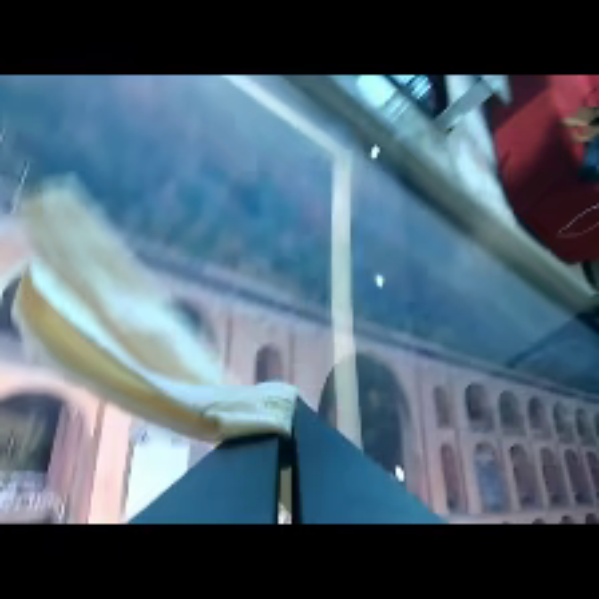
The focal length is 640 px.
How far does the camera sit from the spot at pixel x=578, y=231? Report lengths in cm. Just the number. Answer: 134.2
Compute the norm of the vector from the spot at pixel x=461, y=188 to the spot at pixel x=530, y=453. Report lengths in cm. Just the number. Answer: 51.7
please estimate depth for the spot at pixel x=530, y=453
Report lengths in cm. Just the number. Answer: 90.4
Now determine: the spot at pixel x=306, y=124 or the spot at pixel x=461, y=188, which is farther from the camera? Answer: spot at pixel x=461, y=188
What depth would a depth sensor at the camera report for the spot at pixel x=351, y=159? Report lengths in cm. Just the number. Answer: 98.0
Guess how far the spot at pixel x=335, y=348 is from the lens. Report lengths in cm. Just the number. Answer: 72.5
